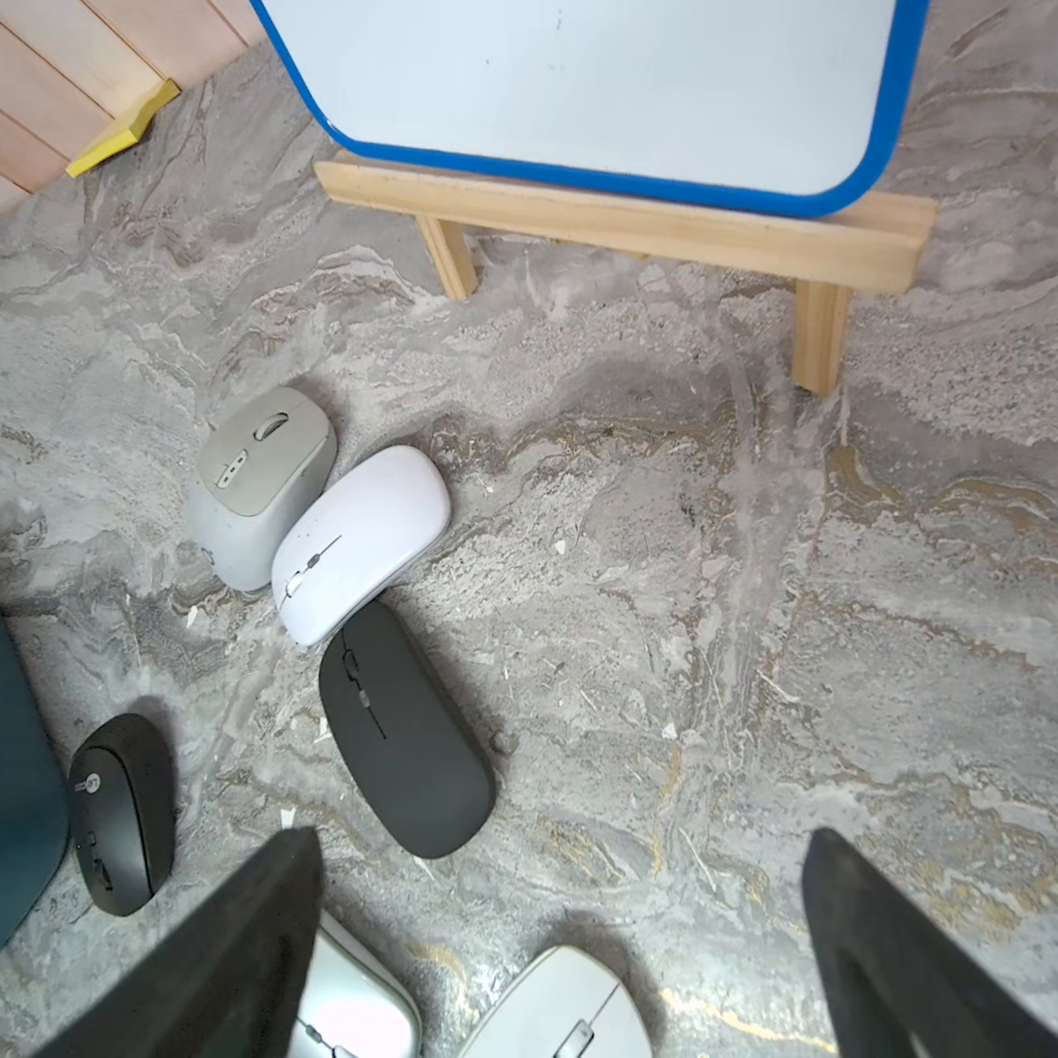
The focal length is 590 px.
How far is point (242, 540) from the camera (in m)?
0.311
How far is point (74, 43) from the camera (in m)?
0.420
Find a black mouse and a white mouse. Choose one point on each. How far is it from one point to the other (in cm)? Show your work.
Black mouse: pixel (122, 787), depth ≈ 32.7 cm
White mouse: pixel (375, 519), depth ≈ 28.8 cm
Offset across the image ≈ 20.5 cm
Depth offset = 32.7 − 28.8 = 3.9 cm
Straight-line distance = √(offset across the image² + depth offset²) = √(20.5² + 3.9²) = 20.9 cm
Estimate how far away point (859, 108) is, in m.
0.135
